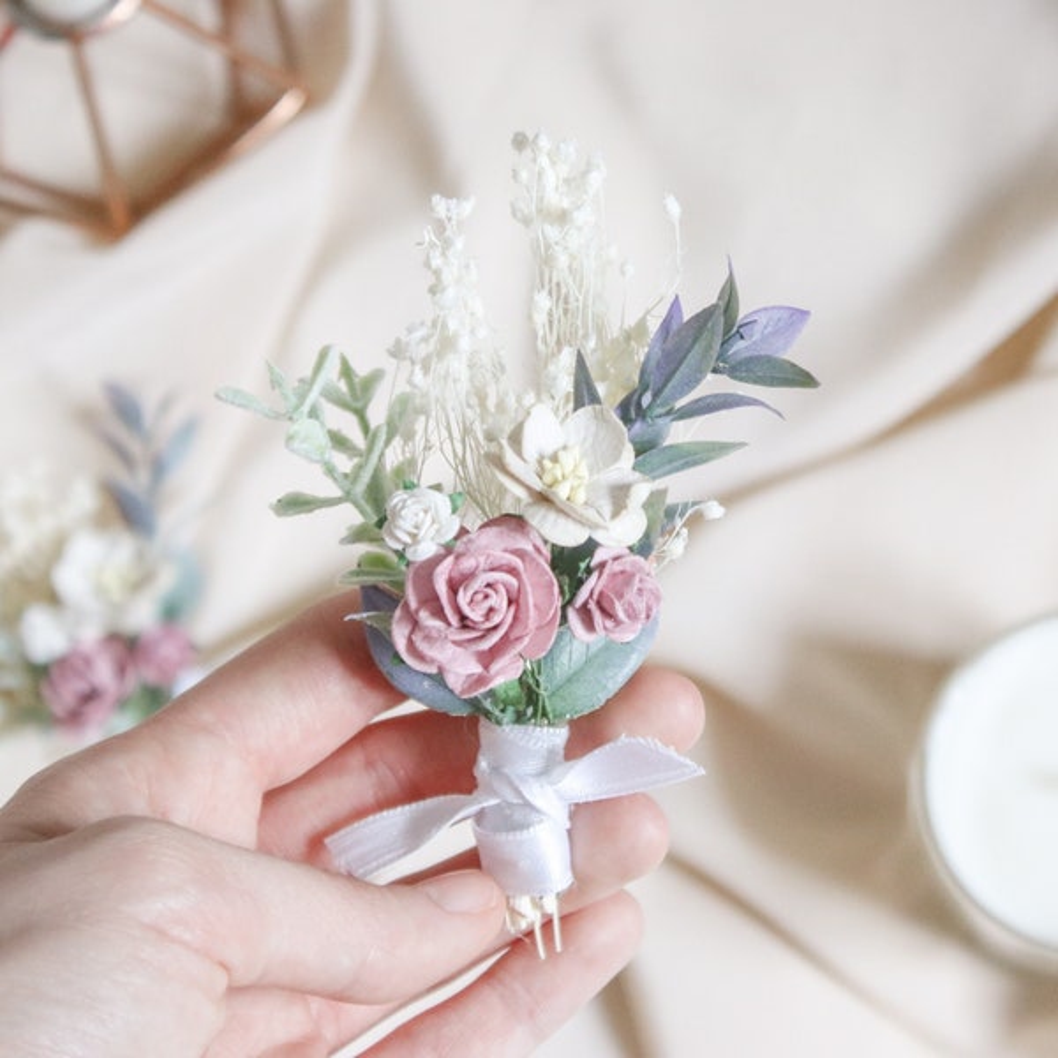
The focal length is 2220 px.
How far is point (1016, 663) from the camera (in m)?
0.44
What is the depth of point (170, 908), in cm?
31.9
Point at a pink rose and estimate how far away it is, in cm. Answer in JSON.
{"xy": [480, 607], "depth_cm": 33.8}
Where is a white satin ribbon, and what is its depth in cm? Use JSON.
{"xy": [514, 804], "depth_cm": 37.7}
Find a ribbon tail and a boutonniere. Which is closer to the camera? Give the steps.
Ribbon tail: pixel (397, 833), depth ≈ 38.7 cm
Boutonniere: pixel (522, 510), depth ≈ 34.9 cm
Comparison: 34.9 < 38.7
Answer: boutonniere
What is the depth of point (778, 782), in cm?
47.2
